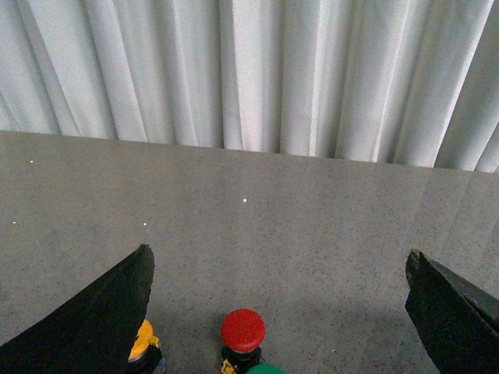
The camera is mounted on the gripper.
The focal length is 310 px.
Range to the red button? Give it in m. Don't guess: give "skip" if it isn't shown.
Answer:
0.263 metres
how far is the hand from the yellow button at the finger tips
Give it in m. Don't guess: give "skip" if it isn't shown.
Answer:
0.212 metres
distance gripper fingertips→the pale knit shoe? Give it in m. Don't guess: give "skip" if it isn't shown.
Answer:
skip
